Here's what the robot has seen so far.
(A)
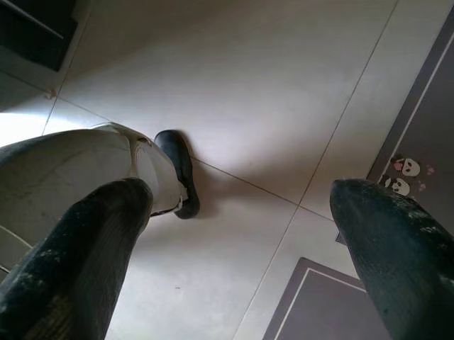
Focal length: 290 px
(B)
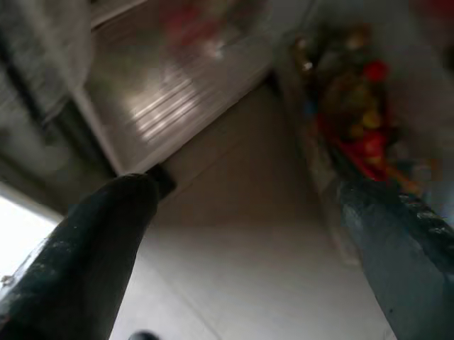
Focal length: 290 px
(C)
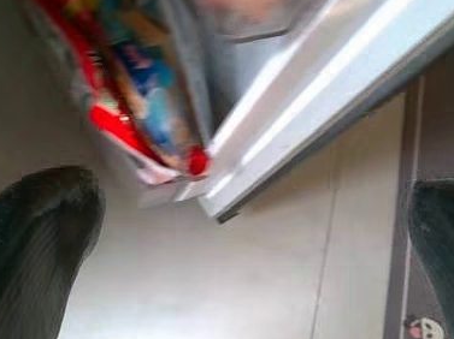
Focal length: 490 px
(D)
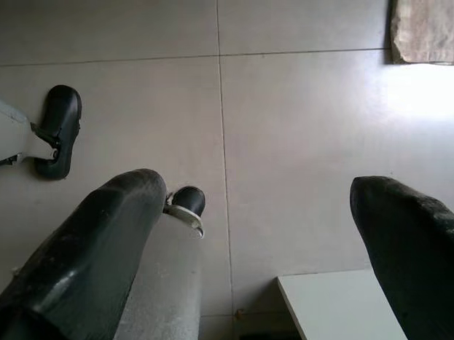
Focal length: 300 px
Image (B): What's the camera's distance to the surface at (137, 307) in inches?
24.0 inches
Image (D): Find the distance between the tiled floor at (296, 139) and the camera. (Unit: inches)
25.1 inches
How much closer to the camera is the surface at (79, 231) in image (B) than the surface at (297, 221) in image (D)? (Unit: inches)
23.6 inches
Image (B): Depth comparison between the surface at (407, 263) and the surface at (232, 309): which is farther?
The surface at (232, 309)
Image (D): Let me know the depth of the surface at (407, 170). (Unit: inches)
26.0 inches
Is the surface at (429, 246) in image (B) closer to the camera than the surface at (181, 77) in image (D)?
Yes
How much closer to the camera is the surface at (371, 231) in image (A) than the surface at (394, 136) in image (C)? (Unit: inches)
32.9 inches
